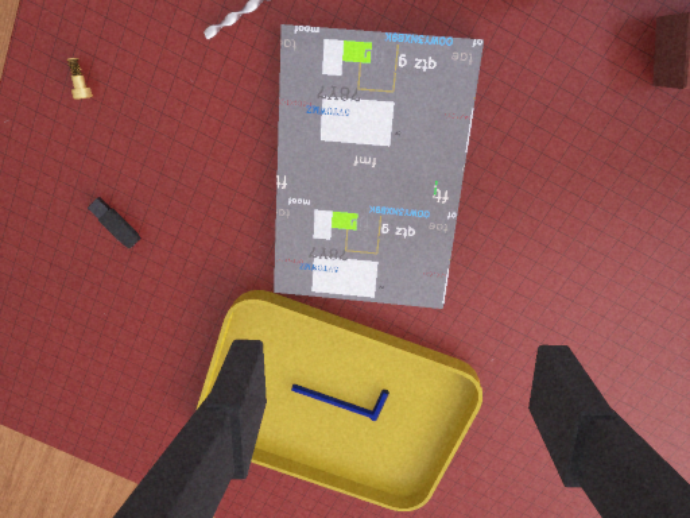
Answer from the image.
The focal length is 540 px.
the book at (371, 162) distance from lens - 0.375 m.
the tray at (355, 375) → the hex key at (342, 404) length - 0.027 m.
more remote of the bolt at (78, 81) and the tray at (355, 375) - The tray.
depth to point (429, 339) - 0.433 m.
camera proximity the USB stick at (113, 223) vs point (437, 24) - Point (437, 24).
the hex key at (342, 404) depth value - 0.452 m.
